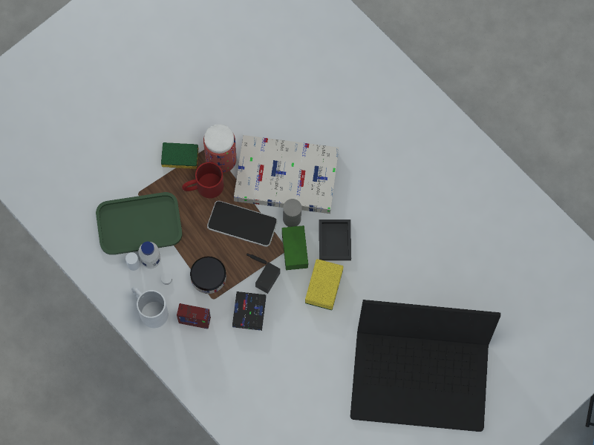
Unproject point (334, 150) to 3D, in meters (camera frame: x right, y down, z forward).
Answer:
(0.091, -0.176, 3.606)

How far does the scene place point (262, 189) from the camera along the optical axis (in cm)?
357.3

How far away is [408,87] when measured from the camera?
3698 mm

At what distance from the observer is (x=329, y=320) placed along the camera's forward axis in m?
3.514

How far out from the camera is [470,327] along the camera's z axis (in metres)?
3.397

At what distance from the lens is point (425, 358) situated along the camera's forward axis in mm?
3478

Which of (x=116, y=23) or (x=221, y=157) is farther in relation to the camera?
(x=116, y=23)

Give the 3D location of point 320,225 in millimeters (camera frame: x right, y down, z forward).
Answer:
(56, 6, 3568)

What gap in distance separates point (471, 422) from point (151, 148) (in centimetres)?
101.7

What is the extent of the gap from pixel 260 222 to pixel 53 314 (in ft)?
3.270

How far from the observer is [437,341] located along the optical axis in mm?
3491

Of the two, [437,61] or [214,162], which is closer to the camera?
[214,162]

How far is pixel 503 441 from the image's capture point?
343.4cm

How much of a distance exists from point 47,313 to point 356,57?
1254 mm

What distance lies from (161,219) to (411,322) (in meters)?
0.660

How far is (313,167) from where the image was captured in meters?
3.592

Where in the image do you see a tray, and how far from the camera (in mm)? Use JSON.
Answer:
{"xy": [335, 239], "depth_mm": 3572}

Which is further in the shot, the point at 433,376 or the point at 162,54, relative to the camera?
the point at 162,54
